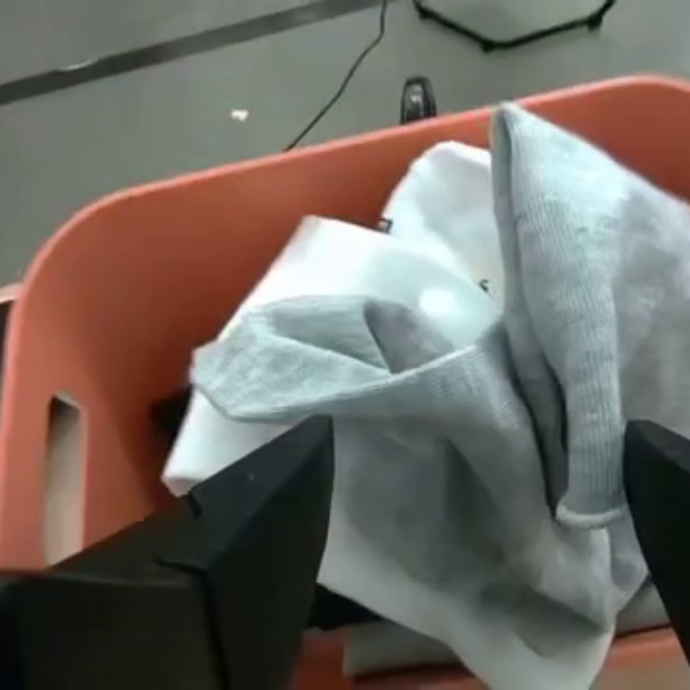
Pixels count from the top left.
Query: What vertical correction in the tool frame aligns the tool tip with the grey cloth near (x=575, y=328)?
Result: 2.1 cm up
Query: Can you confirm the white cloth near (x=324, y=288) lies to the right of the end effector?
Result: no
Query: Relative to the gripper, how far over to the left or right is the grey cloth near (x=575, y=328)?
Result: 1.7 cm to the right
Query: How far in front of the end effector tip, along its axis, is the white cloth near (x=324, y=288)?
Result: 5.3 cm
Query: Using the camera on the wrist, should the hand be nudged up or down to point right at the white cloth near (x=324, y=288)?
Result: up
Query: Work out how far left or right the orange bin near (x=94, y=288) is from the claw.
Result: 10.3 cm to the left
